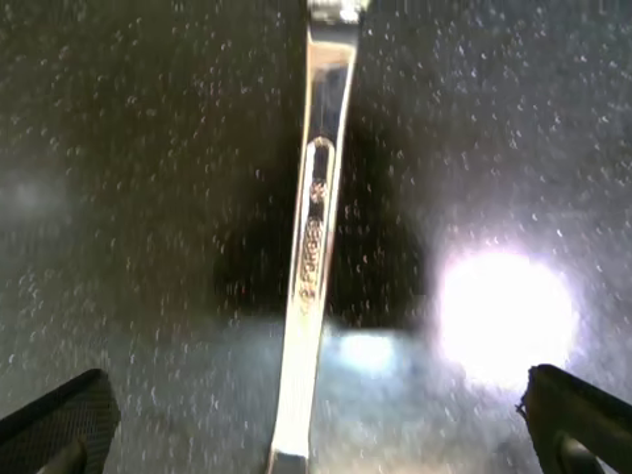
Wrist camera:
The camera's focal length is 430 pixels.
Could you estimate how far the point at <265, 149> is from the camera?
Depth: 13.7 centimetres.
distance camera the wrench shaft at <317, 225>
Roughly 13.9 centimetres.
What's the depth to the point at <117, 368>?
It's roughly 15.1 centimetres from the lens.
